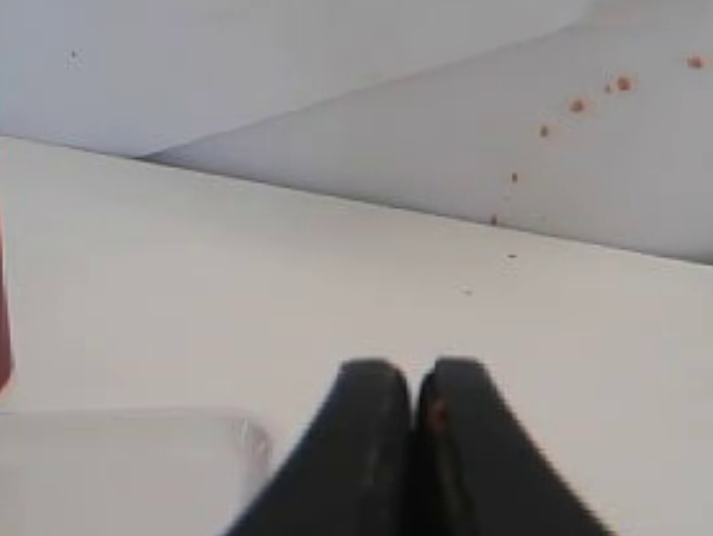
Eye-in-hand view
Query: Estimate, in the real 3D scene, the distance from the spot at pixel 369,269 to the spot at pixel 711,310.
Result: 17.8 centimeters
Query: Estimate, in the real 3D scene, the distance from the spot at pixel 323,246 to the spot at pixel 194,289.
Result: 8.5 centimeters
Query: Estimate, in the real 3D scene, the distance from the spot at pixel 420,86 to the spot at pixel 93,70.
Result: 22.2 centimeters
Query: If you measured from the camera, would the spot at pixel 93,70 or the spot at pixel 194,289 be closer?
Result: the spot at pixel 194,289
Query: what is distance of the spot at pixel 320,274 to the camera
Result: 67.2 centimeters
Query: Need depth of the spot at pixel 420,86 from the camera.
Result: 71.3 centimeters
